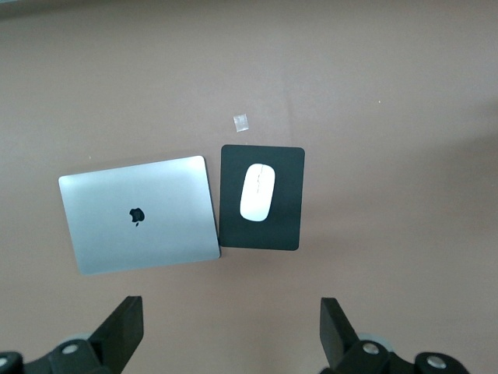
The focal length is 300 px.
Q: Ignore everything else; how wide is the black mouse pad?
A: 16.1 centimetres
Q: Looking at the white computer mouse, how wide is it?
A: 6.0 centimetres
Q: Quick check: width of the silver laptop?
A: 20.7 centimetres
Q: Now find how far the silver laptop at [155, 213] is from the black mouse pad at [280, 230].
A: 25.3 centimetres
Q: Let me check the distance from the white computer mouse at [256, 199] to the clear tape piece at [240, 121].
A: 15.4 centimetres
